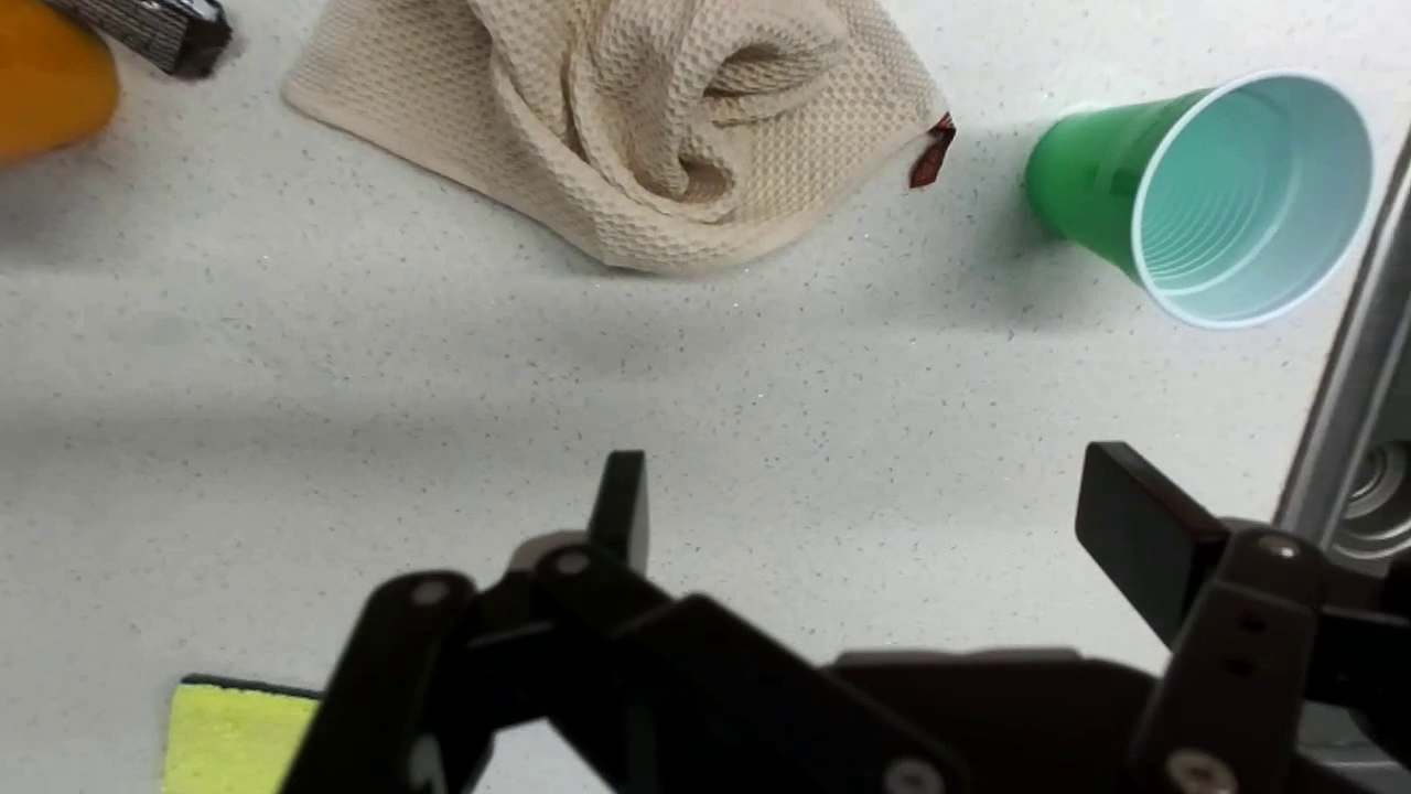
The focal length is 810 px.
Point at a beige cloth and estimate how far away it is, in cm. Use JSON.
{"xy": [674, 125], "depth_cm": 30.8}
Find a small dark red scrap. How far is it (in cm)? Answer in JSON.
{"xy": [928, 167], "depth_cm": 39.2}
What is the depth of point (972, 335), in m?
0.43
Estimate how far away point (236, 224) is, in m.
0.37
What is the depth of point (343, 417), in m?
0.41
